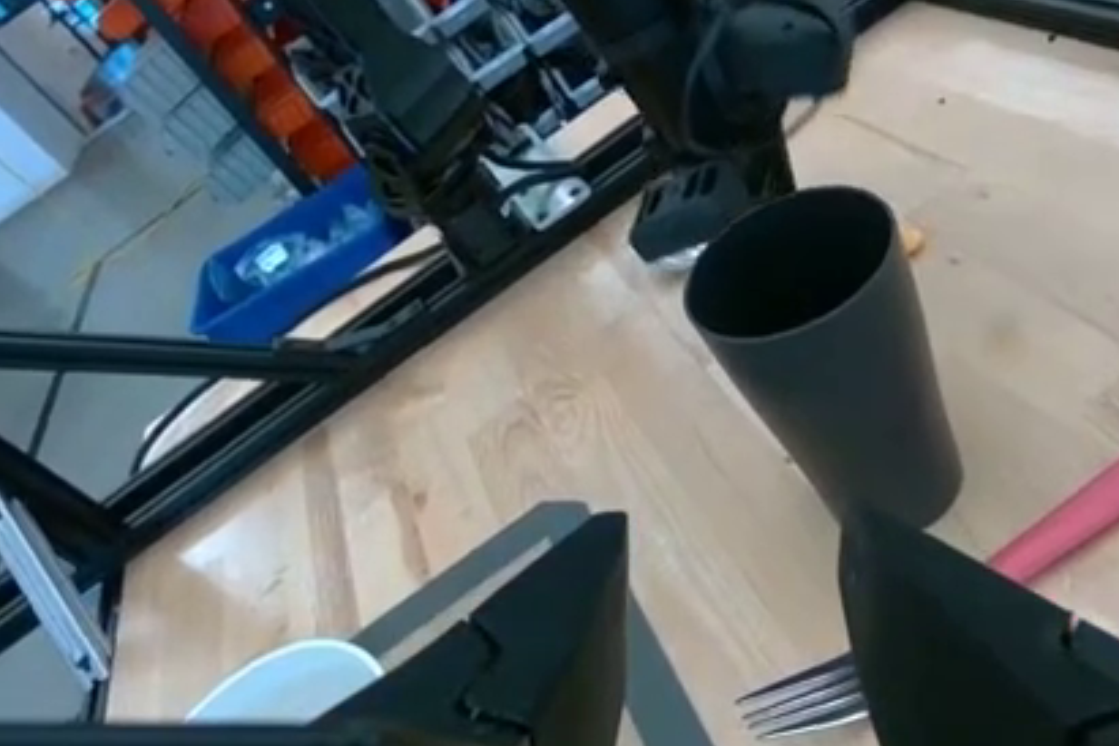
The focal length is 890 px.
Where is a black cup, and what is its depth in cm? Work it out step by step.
Location: (820, 398)
Edge pixels: (745, 396), (927, 338)
Apparent size = sqrt((927 - 745)^2 + (396 - 338)^2) = 191 px
True size: about 6.5 cm
Depth = focal length * true size / apparent size = 890 * 6.5 / 191 = 30.3 cm
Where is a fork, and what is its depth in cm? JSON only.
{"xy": [815, 701], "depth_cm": 32.6}
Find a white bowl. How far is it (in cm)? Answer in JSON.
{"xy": [300, 682], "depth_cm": 37.9}
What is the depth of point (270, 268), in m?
2.254
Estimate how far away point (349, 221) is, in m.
2.240
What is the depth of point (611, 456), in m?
0.478
